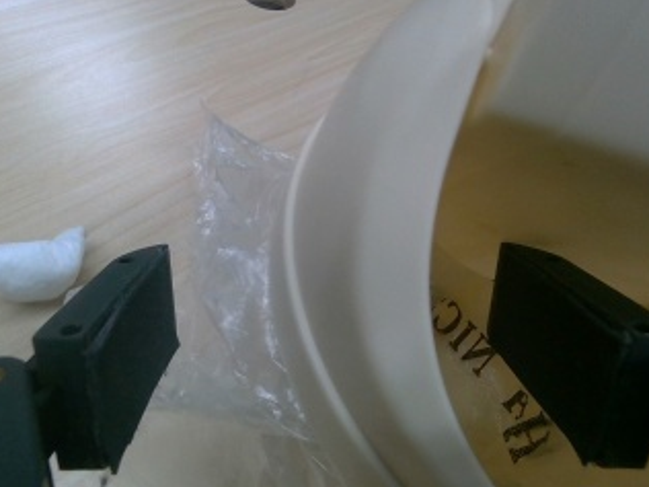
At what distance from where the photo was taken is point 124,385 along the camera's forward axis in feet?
0.232

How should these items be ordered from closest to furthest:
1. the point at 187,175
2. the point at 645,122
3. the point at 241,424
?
1. the point at 645,122
2. the point at 241,424
3. the point at 187,175

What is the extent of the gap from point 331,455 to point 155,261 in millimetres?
49

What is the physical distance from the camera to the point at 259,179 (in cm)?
26.6

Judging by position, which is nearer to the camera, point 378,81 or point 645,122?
point 645,122

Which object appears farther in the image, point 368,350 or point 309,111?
point 309,111

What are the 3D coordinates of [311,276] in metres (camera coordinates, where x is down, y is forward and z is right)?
(0.006, 0.078, -0.003)

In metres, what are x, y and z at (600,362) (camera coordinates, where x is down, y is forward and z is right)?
(0.018, 0.071, 0.042)

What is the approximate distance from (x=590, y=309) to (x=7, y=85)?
0.337 m

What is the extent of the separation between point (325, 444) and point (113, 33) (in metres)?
0.353

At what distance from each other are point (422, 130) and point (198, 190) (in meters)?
0.215

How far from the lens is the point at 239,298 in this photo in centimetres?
22.1

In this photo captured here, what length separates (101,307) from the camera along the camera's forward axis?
69 mm

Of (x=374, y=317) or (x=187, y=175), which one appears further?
(x=187, y=175)

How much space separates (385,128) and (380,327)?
0.029 m

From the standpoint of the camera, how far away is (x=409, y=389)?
0.209ft

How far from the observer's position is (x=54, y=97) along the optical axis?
0.903 ft

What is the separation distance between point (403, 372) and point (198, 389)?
15.4 centimetres

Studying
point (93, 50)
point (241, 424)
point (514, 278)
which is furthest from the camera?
point (93, 50)

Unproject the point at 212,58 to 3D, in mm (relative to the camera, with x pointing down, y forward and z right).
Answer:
(-141, 334, -86)

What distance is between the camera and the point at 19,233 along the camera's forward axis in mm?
217

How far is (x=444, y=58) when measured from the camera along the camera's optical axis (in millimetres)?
63

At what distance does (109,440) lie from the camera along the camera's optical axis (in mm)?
66
